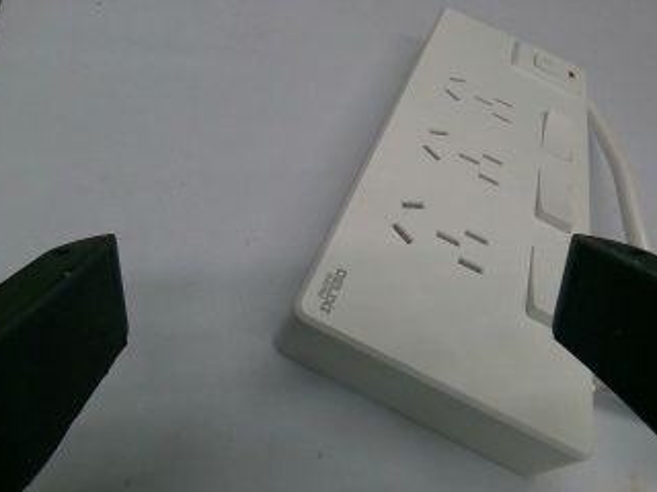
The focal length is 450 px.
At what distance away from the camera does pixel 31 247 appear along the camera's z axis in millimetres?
132

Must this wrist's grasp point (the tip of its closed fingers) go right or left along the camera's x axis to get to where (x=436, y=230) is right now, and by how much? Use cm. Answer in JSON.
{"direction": "right", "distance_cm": 3.0}

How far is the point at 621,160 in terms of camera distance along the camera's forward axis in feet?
0.696

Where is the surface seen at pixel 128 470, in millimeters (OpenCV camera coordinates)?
(-50, 56, 108)

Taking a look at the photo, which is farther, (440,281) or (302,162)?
(302,162)

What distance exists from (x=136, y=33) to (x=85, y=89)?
4.7 centimetres

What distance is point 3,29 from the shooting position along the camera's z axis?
7.17 inches

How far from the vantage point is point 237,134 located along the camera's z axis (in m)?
0.184

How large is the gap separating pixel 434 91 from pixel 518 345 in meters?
0.116

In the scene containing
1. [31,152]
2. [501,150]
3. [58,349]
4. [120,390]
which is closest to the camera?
[58,349]

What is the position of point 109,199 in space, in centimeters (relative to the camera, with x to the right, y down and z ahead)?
(-7.5, -1.6, 15.0)

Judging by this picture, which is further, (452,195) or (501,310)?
(452,195)

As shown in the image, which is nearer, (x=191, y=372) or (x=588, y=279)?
(x=588, y=279)

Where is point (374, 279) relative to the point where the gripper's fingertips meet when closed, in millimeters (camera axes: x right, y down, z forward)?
(8, 8, 18)

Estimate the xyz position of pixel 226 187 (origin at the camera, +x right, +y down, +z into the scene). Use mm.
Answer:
(-38, -22, 167)

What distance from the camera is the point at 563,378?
12.7 centimetres

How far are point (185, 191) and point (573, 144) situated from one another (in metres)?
0.167

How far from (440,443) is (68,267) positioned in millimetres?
112

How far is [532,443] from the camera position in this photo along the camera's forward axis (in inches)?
4.70

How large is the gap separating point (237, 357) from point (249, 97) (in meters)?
0.121

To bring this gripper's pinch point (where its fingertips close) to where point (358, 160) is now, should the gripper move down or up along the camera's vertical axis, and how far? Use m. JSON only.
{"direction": "up", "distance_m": 0.039}

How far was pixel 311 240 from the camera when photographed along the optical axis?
16.3cm

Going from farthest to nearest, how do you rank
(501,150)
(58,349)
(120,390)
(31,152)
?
(501,150) > (31,152) > (120,390) > (58,349)

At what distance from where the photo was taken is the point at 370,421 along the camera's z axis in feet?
0.432

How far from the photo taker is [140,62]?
193 millimetres

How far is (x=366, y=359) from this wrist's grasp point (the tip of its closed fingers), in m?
0.030
